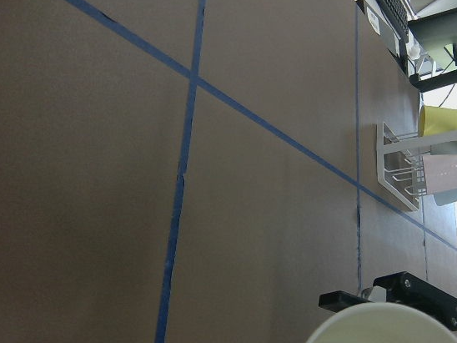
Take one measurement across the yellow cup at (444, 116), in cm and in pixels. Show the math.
True span ≈ 4.7 cm
Edges: (444, 108), (444, 132)
Apparent span = 132 - 108 = 24 px
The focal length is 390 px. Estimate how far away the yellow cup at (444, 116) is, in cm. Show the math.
Distance = focal length × true span / apparent span = 390 × 4.7 / 24 = 76.4 cm
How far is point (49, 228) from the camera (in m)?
0.257
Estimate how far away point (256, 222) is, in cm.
43.7
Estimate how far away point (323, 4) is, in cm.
67.0
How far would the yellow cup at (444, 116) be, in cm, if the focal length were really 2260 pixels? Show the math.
Distance = focal length × true span / apparent span = 2260 × 4.7 / 24 = 442.6 cm
